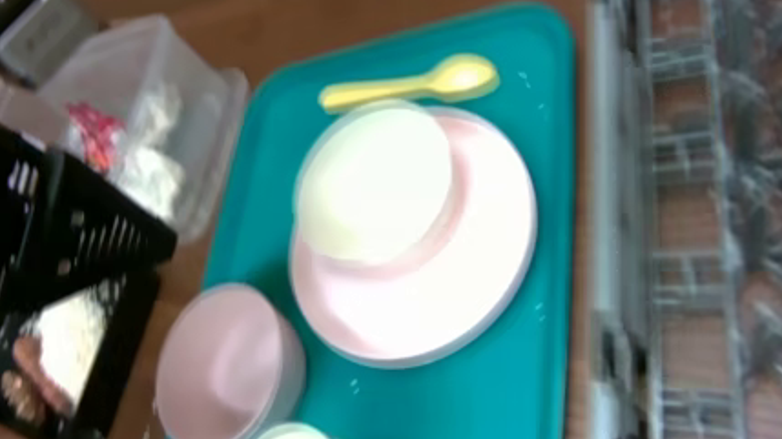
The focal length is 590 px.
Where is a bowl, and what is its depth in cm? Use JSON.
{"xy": [228, 383], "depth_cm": 45.5}
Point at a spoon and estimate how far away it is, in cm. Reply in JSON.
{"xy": [460, 79], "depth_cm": 45.1}
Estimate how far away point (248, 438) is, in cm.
38.8
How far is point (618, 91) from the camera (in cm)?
29.7
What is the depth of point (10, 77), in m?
0.24
